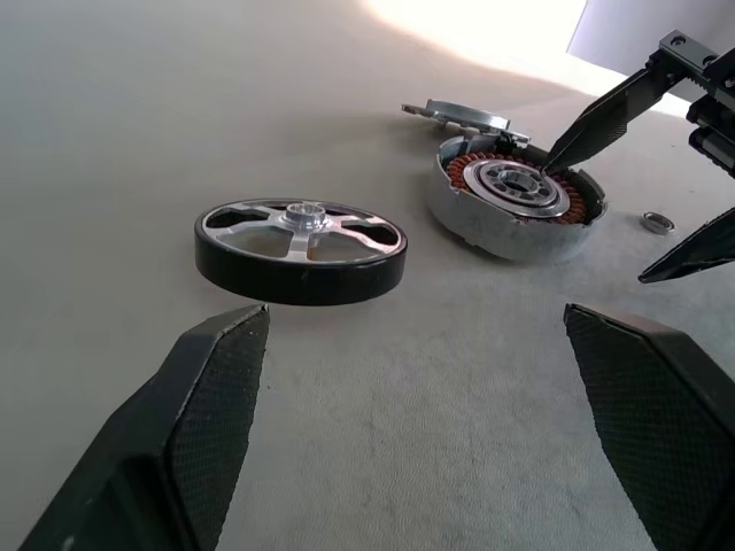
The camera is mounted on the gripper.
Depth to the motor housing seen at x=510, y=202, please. 0.23 m
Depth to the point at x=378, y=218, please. 0.19 m
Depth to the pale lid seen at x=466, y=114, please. 0.30 m
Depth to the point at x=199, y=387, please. 0.07 m
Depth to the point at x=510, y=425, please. 0.16 m
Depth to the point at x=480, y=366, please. 0.18 m
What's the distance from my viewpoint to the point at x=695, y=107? 0.22 m
